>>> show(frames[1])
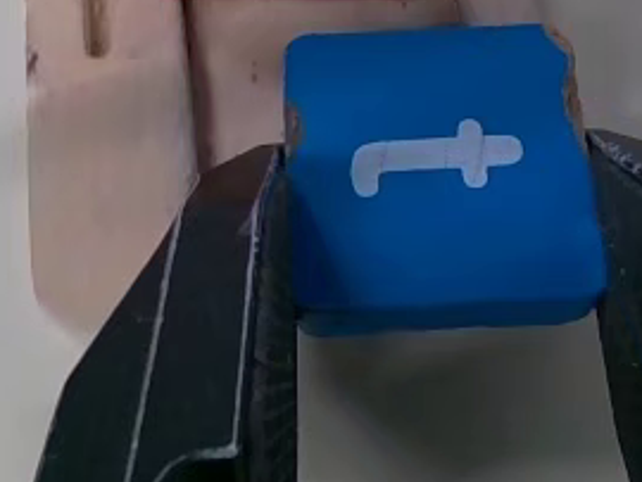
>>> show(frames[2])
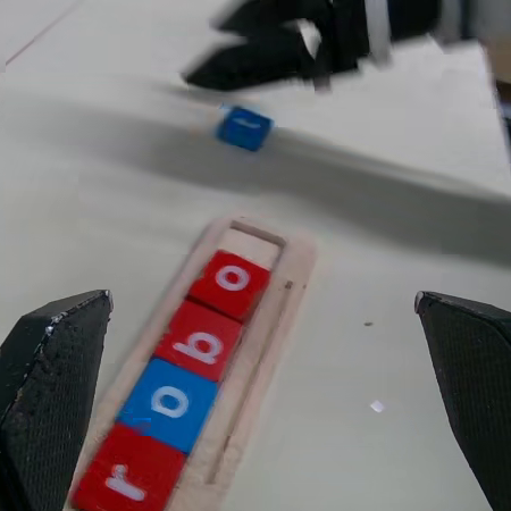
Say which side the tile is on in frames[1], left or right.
right
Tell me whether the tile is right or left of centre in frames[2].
left
